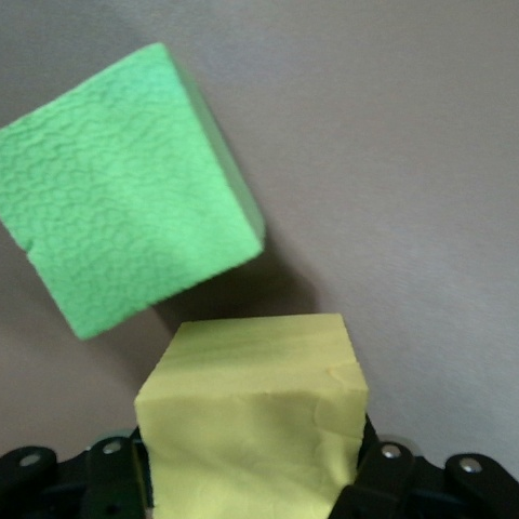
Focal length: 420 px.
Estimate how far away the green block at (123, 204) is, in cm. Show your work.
True size ≈ 5.7 cm
Endpoints: (62, 95), (174, 293)
Size in the image = √((174 − 62)² + (293 − 95)²) = 227 px
Depth = focal length × true size / size in the image = 420 × 5.7 / 227 = 10.5 cm
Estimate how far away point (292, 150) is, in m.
0.17
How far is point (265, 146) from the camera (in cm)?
16.6
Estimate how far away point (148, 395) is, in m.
0.11
